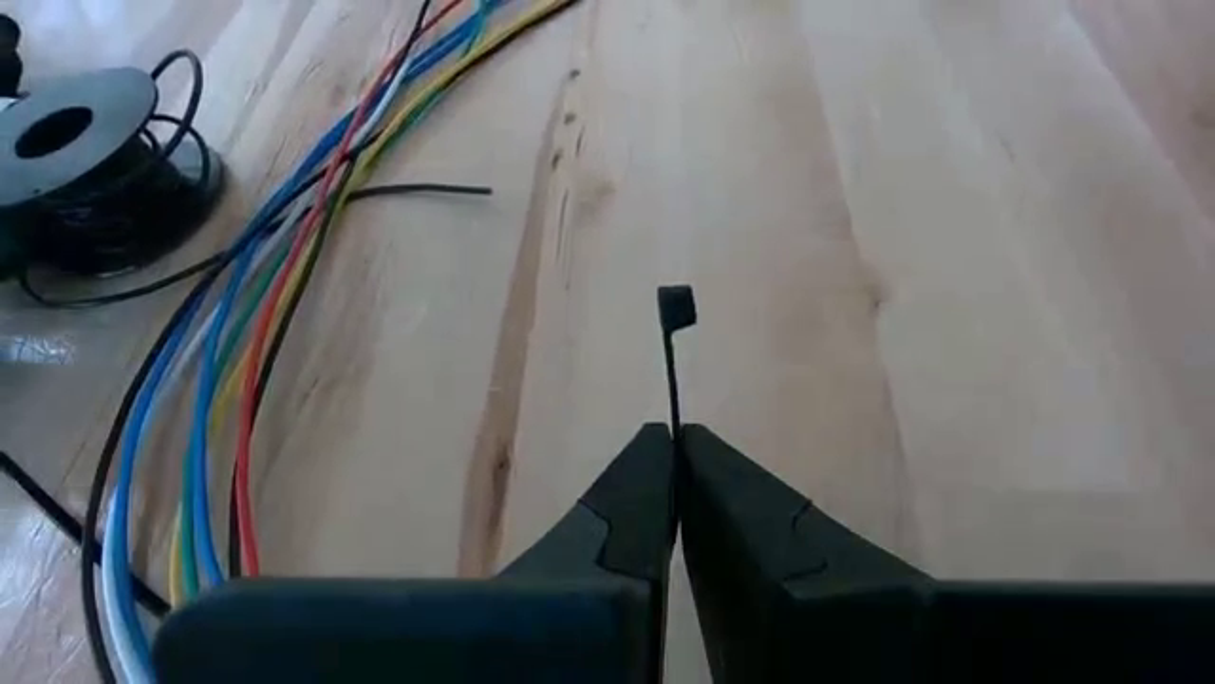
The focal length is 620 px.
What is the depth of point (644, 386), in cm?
15.6
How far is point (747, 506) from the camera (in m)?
0.073
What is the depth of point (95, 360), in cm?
18.9
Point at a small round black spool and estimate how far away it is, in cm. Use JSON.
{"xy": [107, 192], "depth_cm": 19.5}
